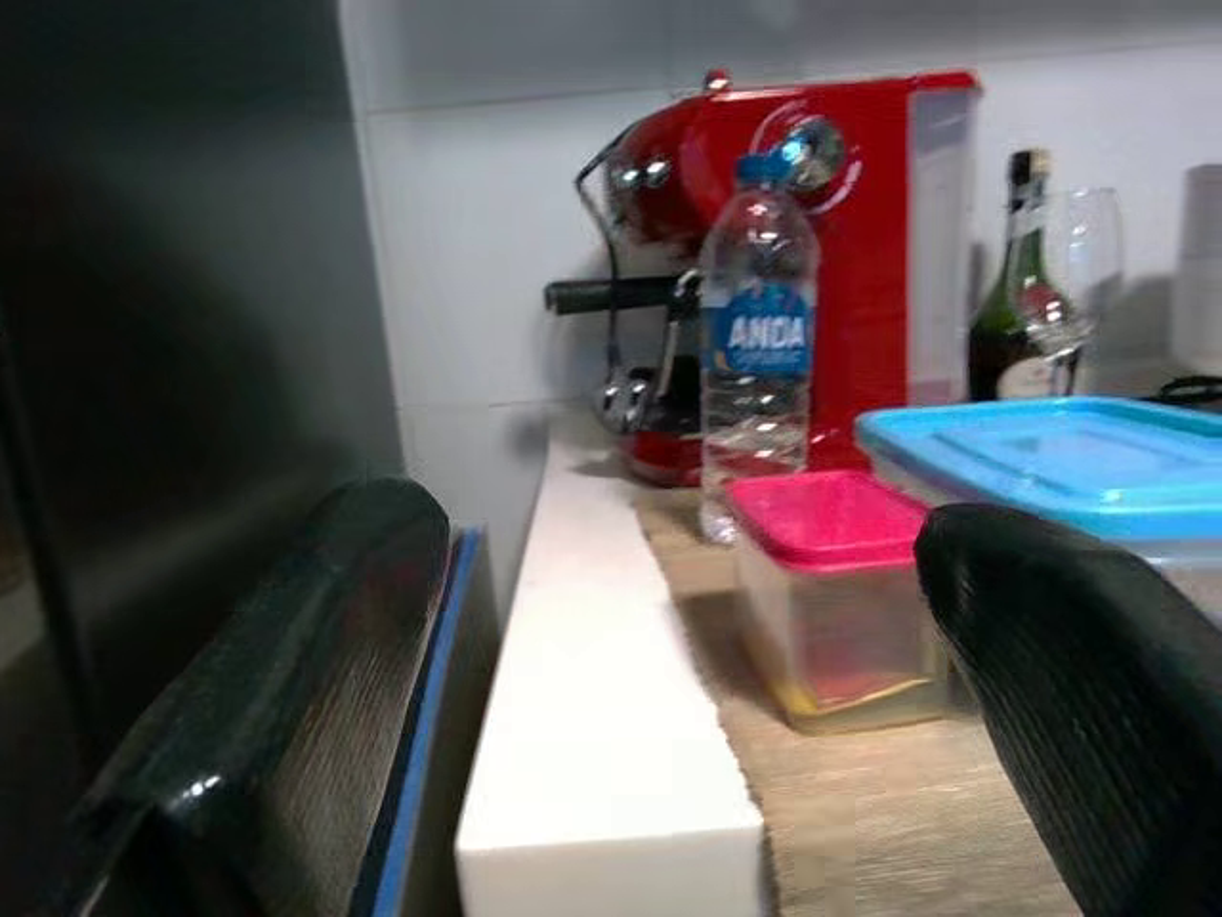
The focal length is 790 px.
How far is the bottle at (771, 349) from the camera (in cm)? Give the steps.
True size ≈ 5.9 cm
Endpoints: (701, 349), (812, 349)
Size in the image = 812 - 701 = 111 px
Depth = focal length * true size / size in the image = 790 * 5.9 / 111 = 42.0 cm
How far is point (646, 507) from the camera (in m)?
0.537
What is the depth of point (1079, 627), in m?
0.070
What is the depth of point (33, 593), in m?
0.237
